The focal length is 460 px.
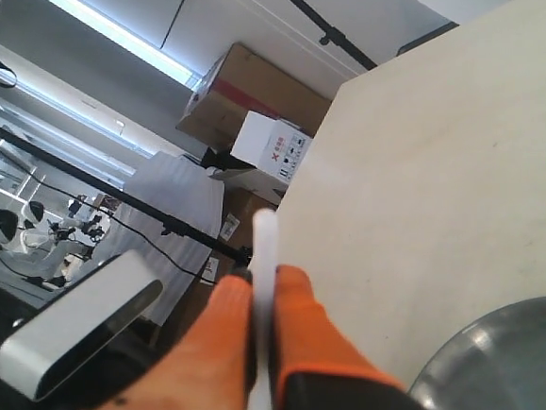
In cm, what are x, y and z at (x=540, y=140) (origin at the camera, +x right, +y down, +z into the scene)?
(24.5, -6.0, 43.1)

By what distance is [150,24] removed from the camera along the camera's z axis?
2.95 meters

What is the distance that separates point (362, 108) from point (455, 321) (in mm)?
520

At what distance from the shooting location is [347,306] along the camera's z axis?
1.842ft

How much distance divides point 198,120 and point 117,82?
0.95 meters

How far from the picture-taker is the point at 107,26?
3.15 meters

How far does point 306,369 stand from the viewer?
75 mm

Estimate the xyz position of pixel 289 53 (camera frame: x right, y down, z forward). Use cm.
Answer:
(9.0, -85.0, 257.0)

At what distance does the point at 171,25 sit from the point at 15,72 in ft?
5.44

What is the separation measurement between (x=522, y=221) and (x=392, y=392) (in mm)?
384

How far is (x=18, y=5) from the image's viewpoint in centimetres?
315.6

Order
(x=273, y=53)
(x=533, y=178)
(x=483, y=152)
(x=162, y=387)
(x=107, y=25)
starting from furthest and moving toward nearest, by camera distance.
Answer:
(x=107, y=25) > (x=273, y=53) > (x=483, y=152) > (x=533, y=178) > (x=162, y=387)

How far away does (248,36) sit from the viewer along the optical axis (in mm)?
2594

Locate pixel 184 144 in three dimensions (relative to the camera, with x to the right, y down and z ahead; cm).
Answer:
(-70.3, -48.3, 365.3)

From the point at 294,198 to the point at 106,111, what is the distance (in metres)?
3.13

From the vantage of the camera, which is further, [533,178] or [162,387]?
[533,178]

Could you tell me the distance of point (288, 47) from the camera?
2545mm

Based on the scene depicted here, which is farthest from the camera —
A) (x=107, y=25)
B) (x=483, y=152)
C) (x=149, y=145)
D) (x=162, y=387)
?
(x=149, y=145)

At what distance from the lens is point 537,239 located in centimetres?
37.9

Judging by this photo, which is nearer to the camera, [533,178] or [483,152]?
[533,178]

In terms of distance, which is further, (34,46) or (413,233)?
(34,46)

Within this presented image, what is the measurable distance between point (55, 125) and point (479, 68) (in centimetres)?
420.7

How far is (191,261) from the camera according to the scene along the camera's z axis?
184.2 centimetres
